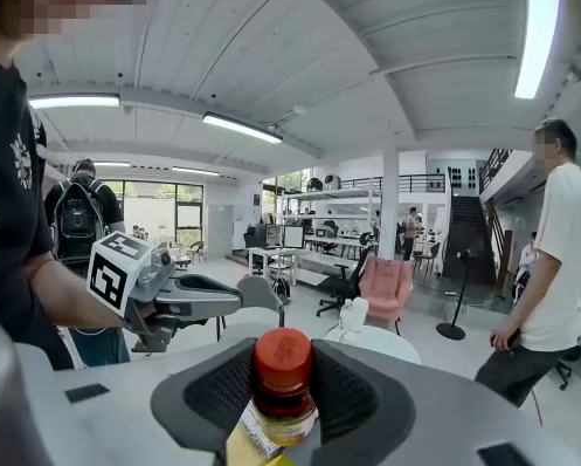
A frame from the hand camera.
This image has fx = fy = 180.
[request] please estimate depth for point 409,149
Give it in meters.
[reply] Approximately 2.595 meters.
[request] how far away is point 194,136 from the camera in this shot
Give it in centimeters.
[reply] 305.5 centimeters or so.
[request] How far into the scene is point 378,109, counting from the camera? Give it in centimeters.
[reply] I'd estimate 210.9 centimeters.
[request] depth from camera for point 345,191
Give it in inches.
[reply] 114.4 inches from the camera.
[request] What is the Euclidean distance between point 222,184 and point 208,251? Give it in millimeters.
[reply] Roughly 2401 millimeters in a straight line.
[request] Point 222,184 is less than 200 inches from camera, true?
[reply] no
